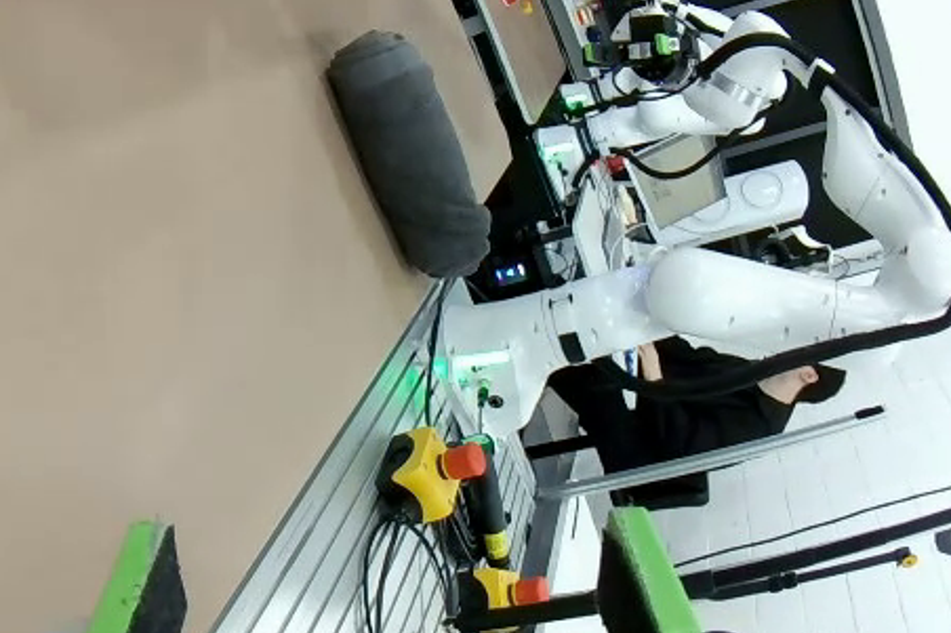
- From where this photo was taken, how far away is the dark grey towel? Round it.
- about 23 inches
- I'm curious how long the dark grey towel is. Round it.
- about 8 inches
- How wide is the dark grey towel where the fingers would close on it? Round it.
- about 3 inches
